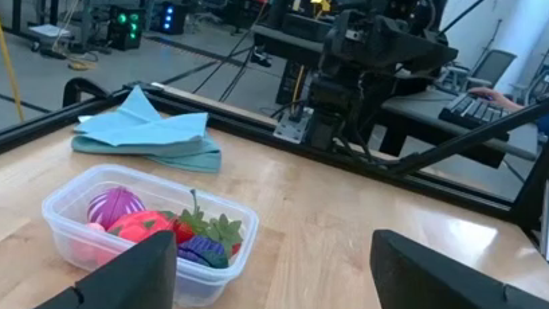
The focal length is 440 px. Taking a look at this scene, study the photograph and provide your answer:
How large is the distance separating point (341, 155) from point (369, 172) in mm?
62

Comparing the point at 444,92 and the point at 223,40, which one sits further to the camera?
the point at 223,40

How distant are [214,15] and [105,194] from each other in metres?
5.458

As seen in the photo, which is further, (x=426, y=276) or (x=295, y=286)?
(x=295, y=286)

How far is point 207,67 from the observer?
187.16 inches

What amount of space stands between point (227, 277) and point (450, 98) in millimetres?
1216

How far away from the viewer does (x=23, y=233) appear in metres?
0.375

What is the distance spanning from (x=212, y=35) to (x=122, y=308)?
18.352ft

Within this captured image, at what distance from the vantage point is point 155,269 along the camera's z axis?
8.3 cm

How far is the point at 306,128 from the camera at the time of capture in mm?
818

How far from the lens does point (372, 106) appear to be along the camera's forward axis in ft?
3.642

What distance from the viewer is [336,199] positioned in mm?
644

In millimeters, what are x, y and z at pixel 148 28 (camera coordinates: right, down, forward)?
(-1524, -1506, 5182)

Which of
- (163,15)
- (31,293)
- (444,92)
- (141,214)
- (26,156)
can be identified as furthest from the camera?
(163,15)

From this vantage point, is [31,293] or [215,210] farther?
[215,210]

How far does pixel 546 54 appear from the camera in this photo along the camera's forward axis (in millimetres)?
4491

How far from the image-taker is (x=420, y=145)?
124.9 cm

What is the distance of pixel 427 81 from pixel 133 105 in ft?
3.221

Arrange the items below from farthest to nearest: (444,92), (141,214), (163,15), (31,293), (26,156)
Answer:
1. (163,15)
2. (444,92)
3. (26,156)
4. (141,214)
5. (31,293)

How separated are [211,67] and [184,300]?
4.576m

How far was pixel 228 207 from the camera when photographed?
432mm

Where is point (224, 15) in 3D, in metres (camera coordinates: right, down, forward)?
(-0.636, -1.738, 5.502)

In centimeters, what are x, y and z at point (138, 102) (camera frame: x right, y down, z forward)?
(-23.6, -9.0, 74.2)
